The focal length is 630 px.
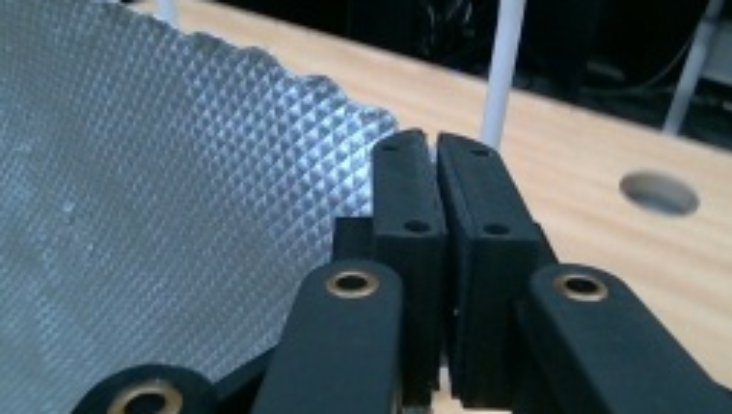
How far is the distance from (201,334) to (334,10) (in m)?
1.447

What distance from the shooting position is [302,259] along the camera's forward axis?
0.144 m

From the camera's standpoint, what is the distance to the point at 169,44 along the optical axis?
0.146 metres

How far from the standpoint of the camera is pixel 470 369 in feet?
0.276

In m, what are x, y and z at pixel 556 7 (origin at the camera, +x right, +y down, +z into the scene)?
(0.523, -0.547, 1.676)

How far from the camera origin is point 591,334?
0.064 metres

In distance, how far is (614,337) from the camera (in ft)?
0.209

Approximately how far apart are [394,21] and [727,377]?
144.1 cm

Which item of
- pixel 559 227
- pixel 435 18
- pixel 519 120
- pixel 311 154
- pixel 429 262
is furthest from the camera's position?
pixel 435 18

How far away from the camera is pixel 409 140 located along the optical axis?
0.108m

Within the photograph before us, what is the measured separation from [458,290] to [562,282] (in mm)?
15

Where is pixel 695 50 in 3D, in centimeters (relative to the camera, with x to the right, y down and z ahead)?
(78.0, -36.9, 144.3)

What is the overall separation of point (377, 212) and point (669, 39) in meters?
2.010

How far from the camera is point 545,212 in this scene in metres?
0.388

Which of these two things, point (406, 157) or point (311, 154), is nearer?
point (406, 157)

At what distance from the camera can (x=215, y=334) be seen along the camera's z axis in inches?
6.55

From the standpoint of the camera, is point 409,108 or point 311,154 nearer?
point 311,154
